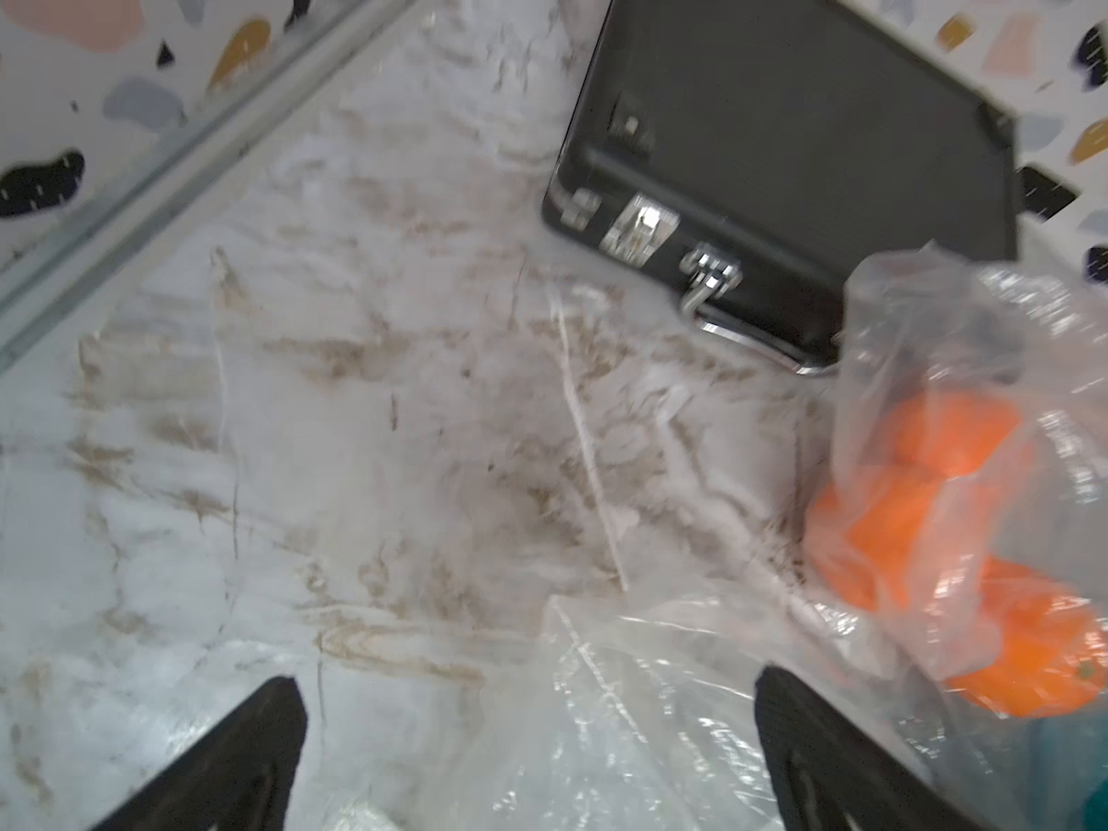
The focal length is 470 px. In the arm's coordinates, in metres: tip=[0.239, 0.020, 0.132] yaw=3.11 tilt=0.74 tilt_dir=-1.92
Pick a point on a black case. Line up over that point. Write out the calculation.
Black case: pixel (762, 122)
Going straight down, the gripper lands at: (455, 614)
Offset right in the image ~ 0.137 m
Offset up in the image ~ 0.221 m
Image right, in the arm's axes = (cos(yaw), sin(yaw)) = (cos(3.11), sin(3.11)) = (-1.000, 0.032)
Image up, in the arm's axes = (-sin(yaw), cos(yaw)) = (-0.032, -1.000)
Move = offset right * image right + offset up * image up = 0.137 * (-1.000, 0.032) + 0.221 * (-0.032, -1.000) = (-0.144, -0.217) m
Target = tip + move = (0.239, 0.020) + (-0.144, -0.217) = (0.095, -0.197) m
Length of the move = sqrt((-0.144)**2 + (-0.217)**2) = 0.260 m
Already lined up (within 0.02 m)? 0.260 >= 0.02, so no
